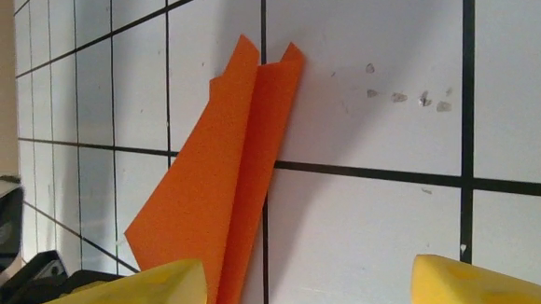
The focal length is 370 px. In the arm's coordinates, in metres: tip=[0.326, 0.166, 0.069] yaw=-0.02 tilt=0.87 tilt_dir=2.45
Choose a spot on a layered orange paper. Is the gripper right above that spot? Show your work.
Layered orange paper: pixel (201, 214)
Where the gripper would land: (412, 236)
Error right in the picture ~ -0.107 m
Error up in the picture ~ 0.000 m
Picture right, in the arm's axes = (cos(yaw), sin(yaw)) = (cos(-0.02), sin(-0.02)) = (1.000, -0.020)
Picture up, in the arm's axes = (-sin(yaw), cos(yaw)) = (0.020, 1.000)
Move = error right * picture right + error up * picture up = -0.107 * (1.000, -0.020) + 0.000 * (0.020, 1.000) = (-0.107, 0.002) m
New position = tip + move = (0.326, 0.166) + (-0.107, 0.002) = (0.219, 0.168) m
Length of the move = sqrt((-0.107)**2 + 0.002**2) = 0.107 m
Lined up (within 0.02 m)? 0.107 >= 0.02, so no
